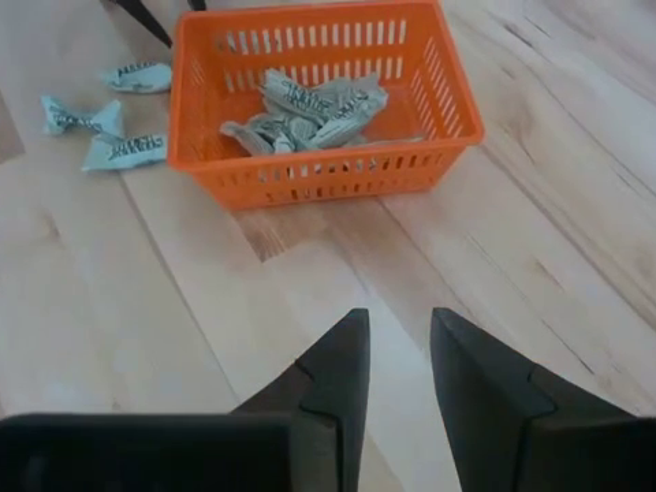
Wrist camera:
The camera is separated from point column 256, row 402 by six centimetres.
In terms of distance to the camera, between point column 375, row 30 and point column 414, row 399 the larger belongs to point column 375, row 30.
The scene depth at point column 207, row 209 is twenty-seven centimetres.
Of point column 317, row 383 and point column 638, row 116, the lower depth value goes to point column 317, row 383.
Point column 55, row 172 has a depth from the camera of twenty-eight centimetres.
As the crow flies, point column 414, row 399 to point column 55, row 172 is twenty-five centimetres.
